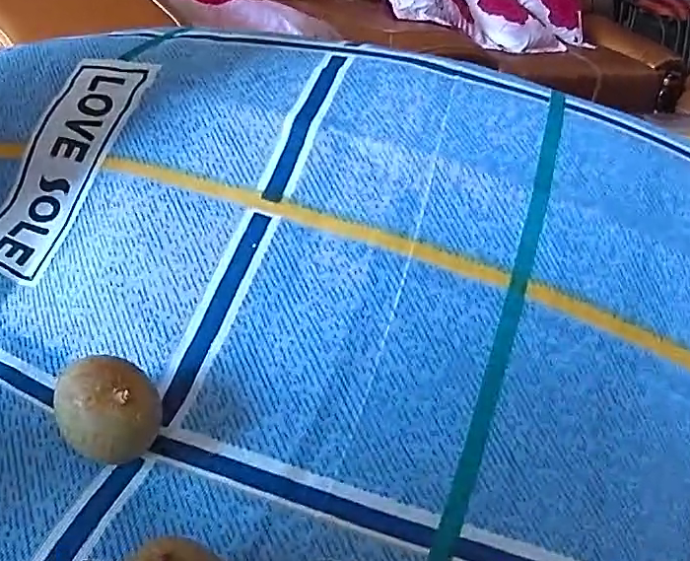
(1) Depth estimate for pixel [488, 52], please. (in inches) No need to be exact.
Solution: 76 in
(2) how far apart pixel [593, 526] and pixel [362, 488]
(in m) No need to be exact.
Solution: 0.06 m
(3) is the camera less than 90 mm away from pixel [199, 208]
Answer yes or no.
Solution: no
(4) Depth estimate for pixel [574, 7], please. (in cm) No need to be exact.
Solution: 263 cm
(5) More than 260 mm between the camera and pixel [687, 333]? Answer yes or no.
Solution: no
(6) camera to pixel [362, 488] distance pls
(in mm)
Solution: 140 mm
